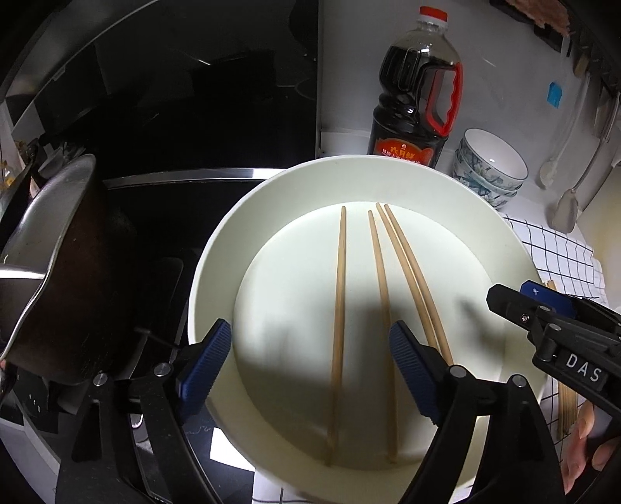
Input: Is pixel column 116, row 236 nearer to the point the photo was taken from than pixel column 500, row 180? (yes/no)
Output: Yes.
Input: Is pixel column 409, row 369 nearer to the point the photo was taken from than pixel column 170, row 234? (yes/no)
Output: Yes.
Input: Is pixel column 151, row 217 nearer to the point the photo was taken from than pixel column 368, row 68? (yes/no)
Output: No.
Input: Please report the distance between the lens and pixel column 487, row 131.
Output: I'd estimate 27.4cm.
Input: So how far is pixel column 151, row 217 from pixel column 368, row 68?
Output: Straight line: 37.4cm.
Input: how far away is pixel column 170, row 234 from pixel column 116, row 236
Output: Roughly 14.0cm in a straight line.
Input: How far apart, point to point, are pixel column 500, row 180 and pixel column 487, row 131?
Output: About 13.2cm apart.
